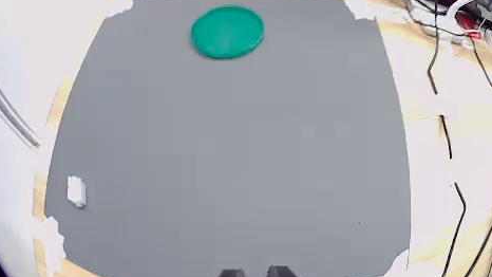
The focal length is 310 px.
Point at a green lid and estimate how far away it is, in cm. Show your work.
Pixel: (226, 32)
Edge pixels: (190, 32), (264, 32)
Size in pixels = 264 - 190 = 74 px
Actual size ≈ 8.7 cm
Depth = focal length * actual size / size in pixels = 310 * 8.7 / 74 = 36.4 cm
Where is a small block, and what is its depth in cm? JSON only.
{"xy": [77, 190], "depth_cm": 22.7}
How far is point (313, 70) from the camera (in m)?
0.315
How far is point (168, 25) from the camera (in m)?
0.356
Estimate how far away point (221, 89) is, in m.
0.304
